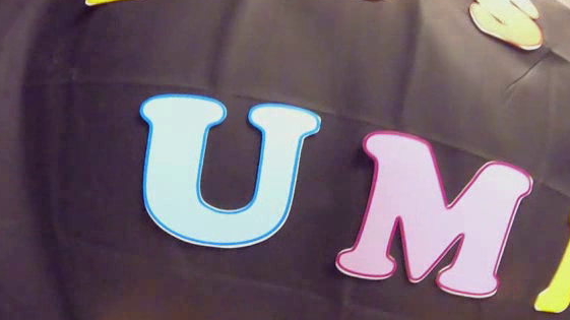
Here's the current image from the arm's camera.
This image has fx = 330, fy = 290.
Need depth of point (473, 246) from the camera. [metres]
0.54 m
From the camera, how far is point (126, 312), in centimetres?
64 cm
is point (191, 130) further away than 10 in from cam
yes
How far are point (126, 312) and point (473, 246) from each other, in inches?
32 in
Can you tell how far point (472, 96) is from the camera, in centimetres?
56 cm
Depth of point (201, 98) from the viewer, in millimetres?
621 mm
